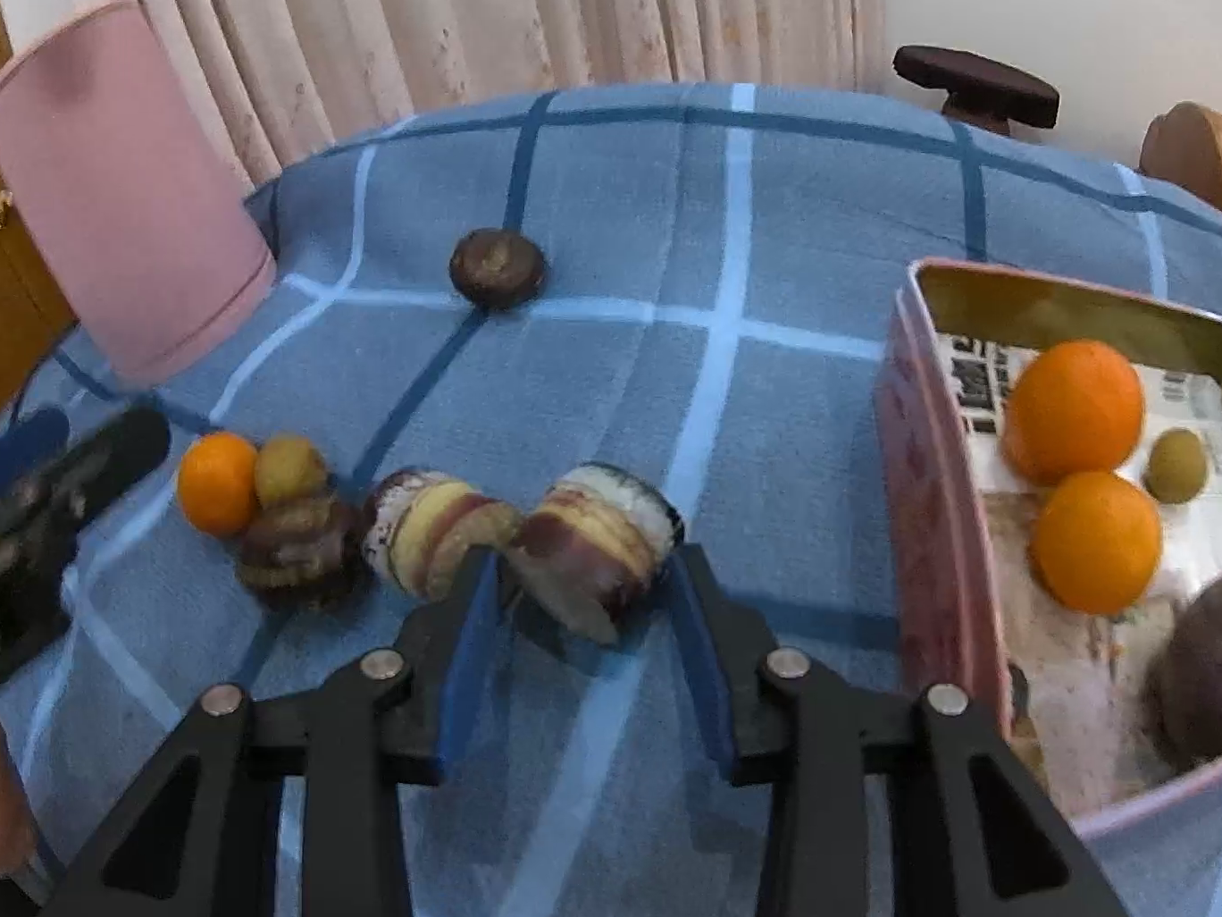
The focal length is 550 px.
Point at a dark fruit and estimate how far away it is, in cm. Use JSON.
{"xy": [498, 269], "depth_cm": 21.3}
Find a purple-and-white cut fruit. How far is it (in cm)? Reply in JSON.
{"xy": [588, 551], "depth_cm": 11.0}
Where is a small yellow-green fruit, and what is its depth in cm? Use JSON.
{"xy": [290, 471], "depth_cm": 15.9}
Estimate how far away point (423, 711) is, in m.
0.069
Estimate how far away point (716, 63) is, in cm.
120.9
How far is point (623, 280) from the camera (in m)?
0.217
